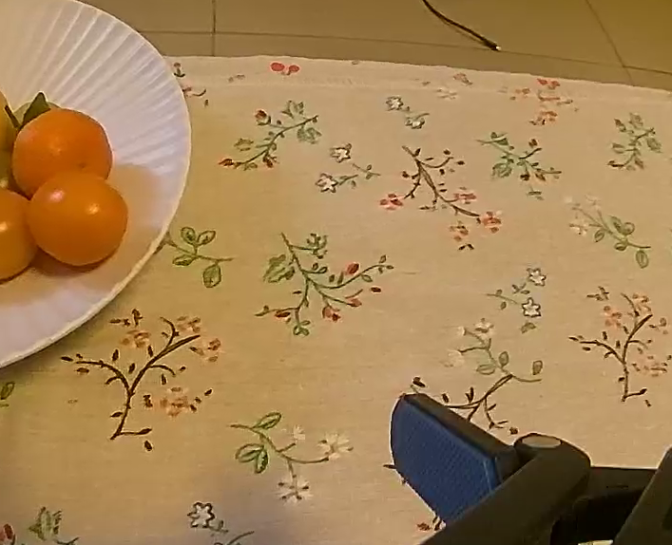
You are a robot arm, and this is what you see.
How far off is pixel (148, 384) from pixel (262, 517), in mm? 63
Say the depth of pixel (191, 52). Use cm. 81.7
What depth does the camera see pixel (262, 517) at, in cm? 22.6
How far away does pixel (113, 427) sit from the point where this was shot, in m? 0.233
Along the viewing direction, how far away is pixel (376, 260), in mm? 289
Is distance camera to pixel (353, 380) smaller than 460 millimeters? yes
